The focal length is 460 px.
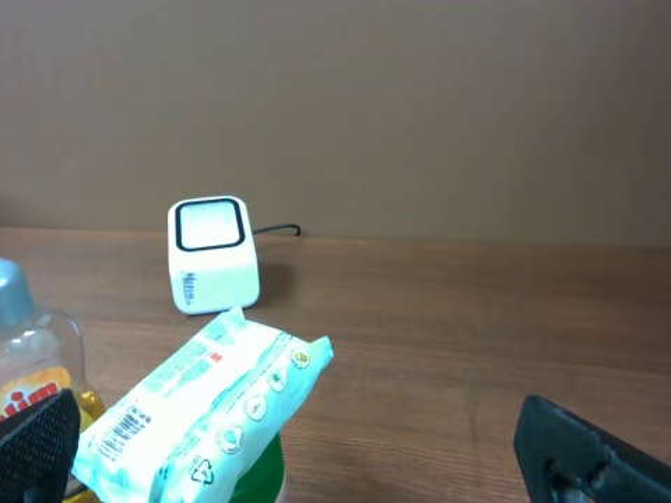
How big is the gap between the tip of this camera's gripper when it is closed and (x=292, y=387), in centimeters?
12.2

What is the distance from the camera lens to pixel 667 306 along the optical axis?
0.470 m

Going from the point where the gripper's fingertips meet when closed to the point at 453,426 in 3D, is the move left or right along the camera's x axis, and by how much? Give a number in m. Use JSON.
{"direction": "right", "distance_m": 0.091}

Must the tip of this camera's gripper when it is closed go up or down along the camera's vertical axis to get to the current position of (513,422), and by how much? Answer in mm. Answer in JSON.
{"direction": "down", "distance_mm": 87}

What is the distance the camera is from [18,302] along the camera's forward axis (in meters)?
0.204

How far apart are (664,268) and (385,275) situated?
1.037ft

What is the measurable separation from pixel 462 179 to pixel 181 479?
50.0 cm

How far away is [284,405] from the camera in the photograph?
20.4 cm

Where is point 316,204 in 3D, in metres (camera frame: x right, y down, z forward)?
(-0.027, -0.063, 0.615)

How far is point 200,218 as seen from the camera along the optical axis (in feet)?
1.582

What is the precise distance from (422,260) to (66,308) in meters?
0.411

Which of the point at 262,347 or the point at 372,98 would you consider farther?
the point at 372,98

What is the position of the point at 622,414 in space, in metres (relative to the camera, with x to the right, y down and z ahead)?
(0.206, 0.117, 0.342)

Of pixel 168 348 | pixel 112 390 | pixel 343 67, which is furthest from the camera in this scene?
pixel 343 67

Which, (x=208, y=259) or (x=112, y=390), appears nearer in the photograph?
(x=112, y=390)

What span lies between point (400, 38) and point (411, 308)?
0.299m

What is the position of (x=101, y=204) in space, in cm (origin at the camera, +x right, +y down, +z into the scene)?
(-34.8, -7.0, 64.6)

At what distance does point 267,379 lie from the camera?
0.679 ft

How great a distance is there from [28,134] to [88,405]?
53.2 centimetres

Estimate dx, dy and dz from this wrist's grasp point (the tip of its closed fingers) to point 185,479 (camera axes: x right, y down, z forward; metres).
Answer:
(-0.048, 0.052, 0.071)

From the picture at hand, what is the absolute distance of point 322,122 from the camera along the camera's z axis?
1.849 ft

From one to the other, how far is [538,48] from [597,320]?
29.2 cm

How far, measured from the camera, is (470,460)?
0.304m

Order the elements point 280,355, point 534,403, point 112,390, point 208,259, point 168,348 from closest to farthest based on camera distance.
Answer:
point 534,403, point 280,355, point 112,390, point 168,348, point 208,259

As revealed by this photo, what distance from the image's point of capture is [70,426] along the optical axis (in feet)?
0.288

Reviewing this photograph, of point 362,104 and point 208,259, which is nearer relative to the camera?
point 208,259

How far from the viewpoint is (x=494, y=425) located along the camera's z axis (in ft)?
1.086
